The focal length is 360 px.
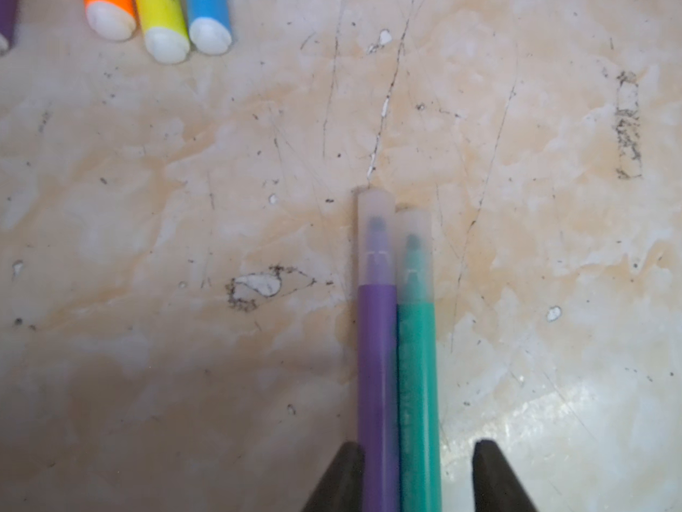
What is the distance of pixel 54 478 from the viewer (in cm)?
14.4

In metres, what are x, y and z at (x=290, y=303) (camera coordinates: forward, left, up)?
(0.151, 0.018, -0.018)

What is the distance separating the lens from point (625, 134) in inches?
6.24

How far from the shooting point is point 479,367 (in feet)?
0.471

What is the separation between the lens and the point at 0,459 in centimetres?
14.6

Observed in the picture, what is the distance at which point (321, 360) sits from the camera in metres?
0.147

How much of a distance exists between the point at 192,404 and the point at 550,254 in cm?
15.6

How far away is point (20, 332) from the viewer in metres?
0.152

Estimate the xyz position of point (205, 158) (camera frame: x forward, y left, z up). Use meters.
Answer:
(0.161, 0.052, 0.037)

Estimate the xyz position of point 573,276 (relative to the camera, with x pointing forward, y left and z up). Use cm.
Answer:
(14.8, -10.6, -0.9)

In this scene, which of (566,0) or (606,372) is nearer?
(606,372)

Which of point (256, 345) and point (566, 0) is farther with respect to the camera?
point (566, 0)

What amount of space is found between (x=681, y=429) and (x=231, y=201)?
0.216 m

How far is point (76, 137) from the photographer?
16.3 centimetres

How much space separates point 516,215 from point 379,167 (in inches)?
2.57

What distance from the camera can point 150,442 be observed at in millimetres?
145

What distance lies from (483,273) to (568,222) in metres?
0.049

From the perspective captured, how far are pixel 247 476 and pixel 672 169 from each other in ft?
0.757

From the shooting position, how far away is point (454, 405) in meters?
0.142

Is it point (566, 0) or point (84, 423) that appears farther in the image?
point (566, 0)

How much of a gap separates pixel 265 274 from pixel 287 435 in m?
0.057
